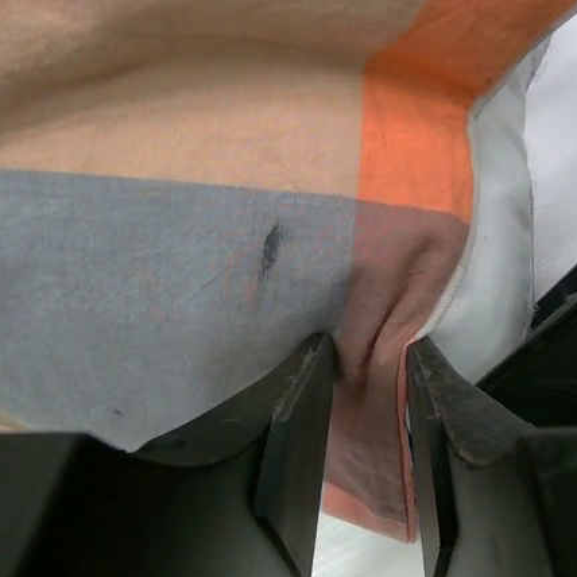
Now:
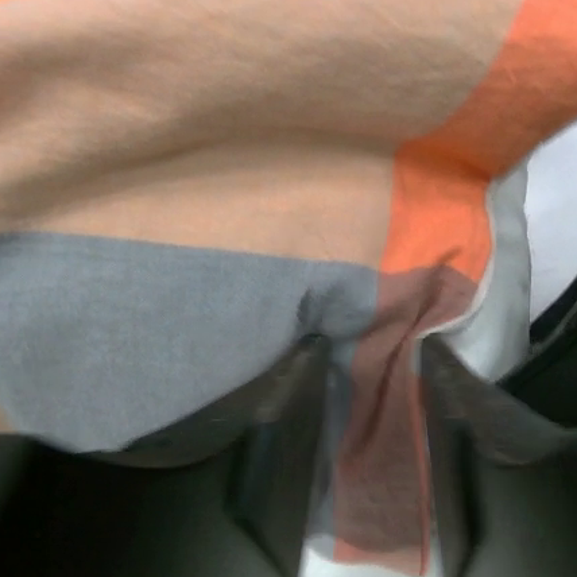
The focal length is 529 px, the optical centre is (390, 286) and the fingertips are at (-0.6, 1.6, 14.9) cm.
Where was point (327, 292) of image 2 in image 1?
[296, 228]
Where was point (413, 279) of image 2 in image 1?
[392, 213]
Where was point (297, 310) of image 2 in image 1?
[263, 247]
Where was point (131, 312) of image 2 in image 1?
[80, 252]
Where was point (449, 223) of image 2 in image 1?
[430, 147]
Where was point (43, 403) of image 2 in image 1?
[3, 354]
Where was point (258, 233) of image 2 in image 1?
[212, 162]
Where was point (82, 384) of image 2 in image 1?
[39, 333]
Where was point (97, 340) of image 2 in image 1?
[47, 284]
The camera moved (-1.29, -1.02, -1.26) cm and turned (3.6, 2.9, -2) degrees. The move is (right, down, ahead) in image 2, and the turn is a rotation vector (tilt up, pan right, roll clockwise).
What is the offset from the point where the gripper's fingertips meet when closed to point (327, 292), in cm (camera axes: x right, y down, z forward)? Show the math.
Same point in image 1: (296, 228)
Lens distortion: small
Corrected for the turn = (296, 228) rotated by (-3.6, -2.9, 2) degrees = (270, 257)
Disparity in x = 270 - 327 = -57 px
Pixels from centre = 270 - 390 = -120 px
Depth = (focal length * move right - pixels from centre * move ahead) / disparity = (529 * (-1.29) - (-120) * (-1.26)) / (-57) = (-682.41 - 151.2) / (-57) = -833.61 / (-57) = 14.6 cm
Right of the camera = (x - centre x) * depth / focal length = (327 - 390) * 14.6 / 529 = -1.7 cm
Down from the camera = (y - centre y) * depth / focal length = (292 - 286) * 14.6 / 529 = 0.2 cm
From the fingertips = (right, down, depth) - fingertips = (-1.7, 0.2, 14.6) - (-0.6, 1.6, 14.9) = (-1.1, -1.4, -0.3) cm
Is that point where the fingertips would close? maybe
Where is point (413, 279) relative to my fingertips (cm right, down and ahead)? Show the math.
Same point in image 1: (392, 213)
Lens distortion: small
Corrected for the turn = (392, 213) rotated by (-3.6, -2.9, 2) degrees = (367, 246)
Disparity in x = 367 - 413 = -46 px
Pixels from centre = 367 - 390 = -23 px
Depth = (focal length * move right - pixels from centre * move ahead) / disparity = (529 * (-1.29) - (-23) * (-1.26)) / (-46) = (-682.41 - 28.98) / (-46) = -711.39 / (-46) = 15.5 cm
Right of the camera = (x - centre x) * depth / focal length = (413 - 390) * 15.5 / 529 = 0.7 cm
Down from the camera = (y - centre y) * depth / focal length = (279 - 286) * 15.5 / 529 = -0.2 cm
From the fingertips = (right, down, depth) - fingertips = (0.7, -0.2, 15.5) - (-0.6, 1.6, 14.9) = (1.3, -1.8, 0.6) cm
Is that point where the fingertips would close? no
